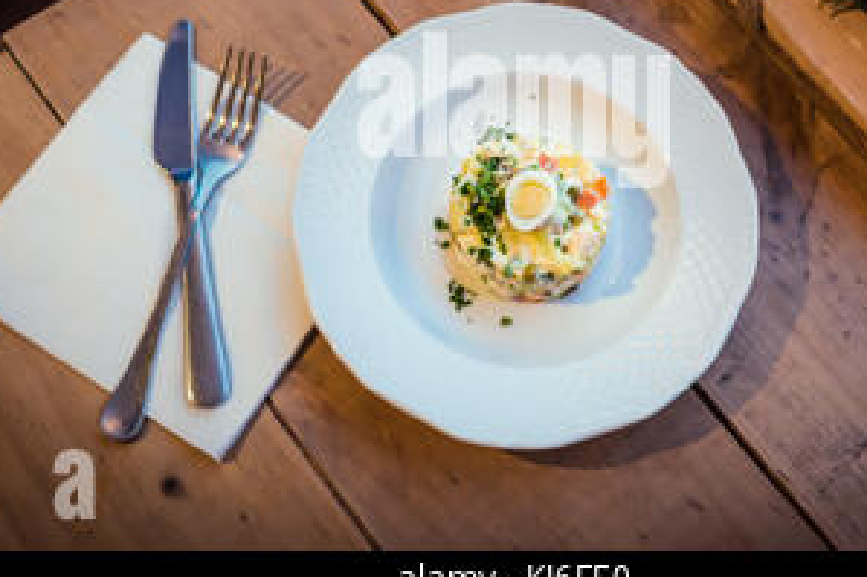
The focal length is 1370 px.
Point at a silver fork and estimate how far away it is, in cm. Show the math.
Position in the image: (210, 175)
Opposite edges: (114, 436), (256, 53)
Span in the image = sqrt((256 - 114)^2 + (436 - 53)^2) = 408 px
Real span: about 21.8 cm
Depth = focal length * real span / span in the image = 1370 * 21.8 / 408 = 73.2 cm
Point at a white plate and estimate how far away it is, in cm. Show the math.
Position in the image: (549, 340)
Opposite edges: (300, 184), (752, 276)
Span in the image = sqrt((752 - 300)^2 + (276 - 184)^2) = 461 px
Real span: about 23.5 cm
Depth = focal length * real span / span in the image = 1370 * 23.5 / 461 = 69.8 cm
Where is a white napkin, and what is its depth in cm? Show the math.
Position in the image: (126, 245)
Opposite edges: (30, 169), (288, 360)
Span in the image = sqrt((288 - 30)^2 + (360 - 169)^2) = 321 px
Real span: about 16.5 cm
Depth = focal length * real span / span in the image = 1370 * 16.5 / 321 = 70.4 cm
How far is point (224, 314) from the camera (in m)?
0.697
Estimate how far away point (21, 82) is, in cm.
74.5
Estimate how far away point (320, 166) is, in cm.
70.1
